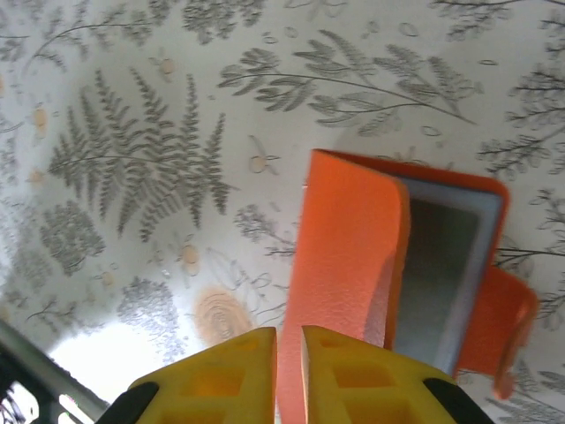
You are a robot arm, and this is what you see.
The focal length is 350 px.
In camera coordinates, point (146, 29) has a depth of 18.1 centimeters.
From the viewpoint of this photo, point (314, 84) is 14.3 centimeters away.
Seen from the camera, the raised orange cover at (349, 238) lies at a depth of 13.1 centimeters.
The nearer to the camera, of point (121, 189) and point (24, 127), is point (121, 189).
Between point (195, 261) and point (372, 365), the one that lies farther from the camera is point (195, 261).
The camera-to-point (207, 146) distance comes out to 17.4 centimeters.
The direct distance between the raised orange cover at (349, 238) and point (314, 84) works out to 6.5 centimeters.
